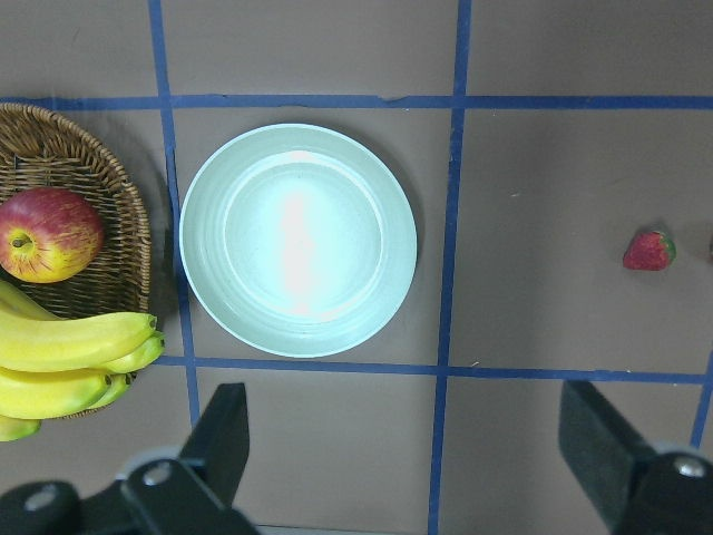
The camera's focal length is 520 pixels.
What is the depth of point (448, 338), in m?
0.47
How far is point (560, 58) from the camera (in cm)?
39.9
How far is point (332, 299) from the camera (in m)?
0.46
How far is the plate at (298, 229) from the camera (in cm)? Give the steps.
True size ≈ 19.7 cm
Edges: (179, 240), (416, 240)
Size in pixels = 416 - 179 = 237 px
Distance = focal length * true size / size in pixels = 520 * 19.7 / 237 = 43.2 cm
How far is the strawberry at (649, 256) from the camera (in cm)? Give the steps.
True size ≈ 3.0 cm
Edges: (649, 232), (649, 270)
Size in pixels = 270 - 232 = 38 px
Distance = focal length * true size / size in pixels = 520 * 3.0 / 38 = 41.1 cm
